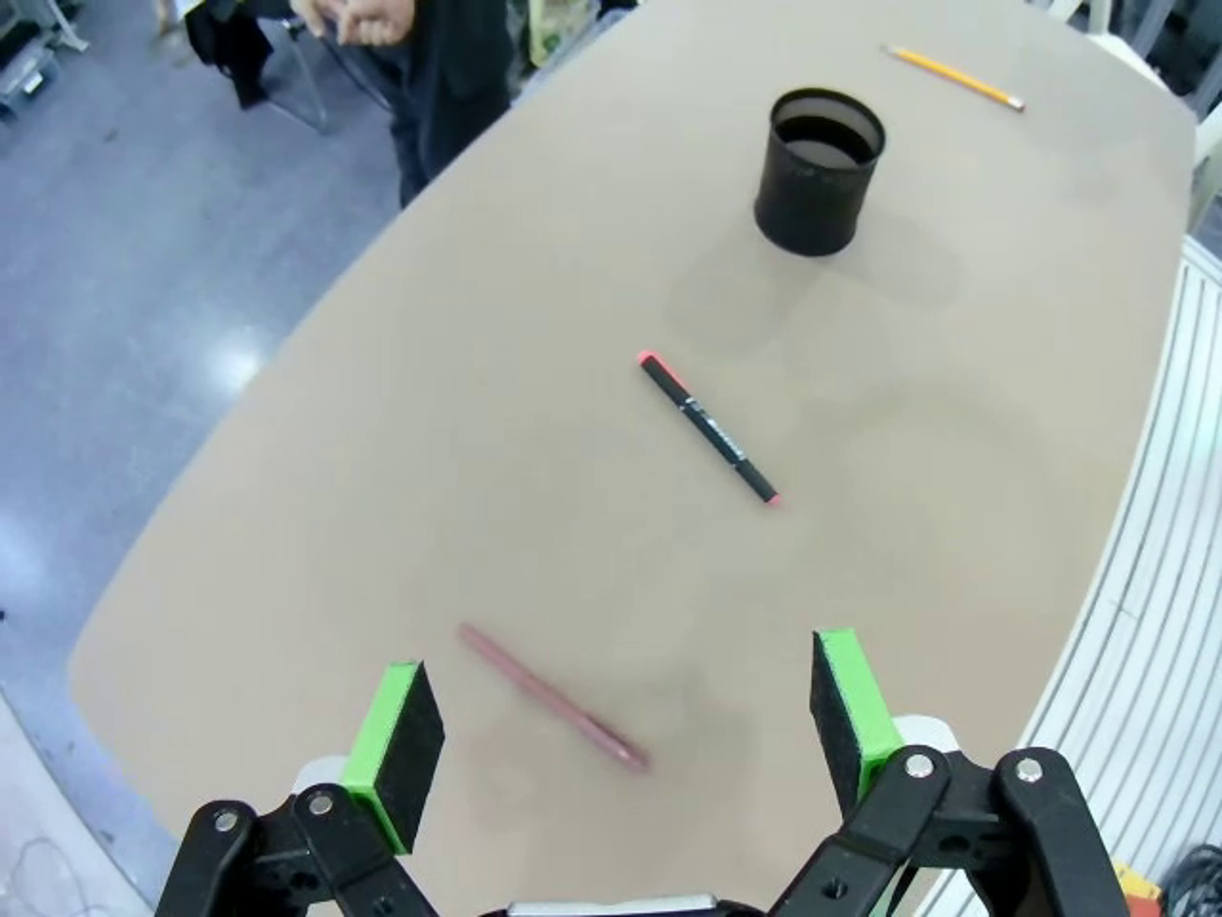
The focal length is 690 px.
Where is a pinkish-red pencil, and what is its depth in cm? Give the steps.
Pixel: (587, 725)
Edges: (458, 628), (646, 768)
Size in pixels = sqrt((646 - 458)^2 + (768 - 628)^2) = 234 px
Actual size ≈ 14.6 cm
Depth = focal length * actual size / size in pixels = 690 * 14.6 / 234 = 43.1 cm
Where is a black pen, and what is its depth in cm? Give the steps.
Pixel: (646, 358)
Edges: (641, 353), (777, 502)
Size in pixels = sqrt((777 - 641)^2 + (502 - 353)^2) = 202 px
Actual size ≈ 13.7 cm
Depth = focal length * actual size / size in pixels = 690 * 13.7 / 202 = 46.8 cm
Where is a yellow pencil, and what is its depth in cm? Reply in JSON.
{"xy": [951, 75], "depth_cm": 55.7}
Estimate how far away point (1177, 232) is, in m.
0.495
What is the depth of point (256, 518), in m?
0.460
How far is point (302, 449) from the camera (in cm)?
47.4
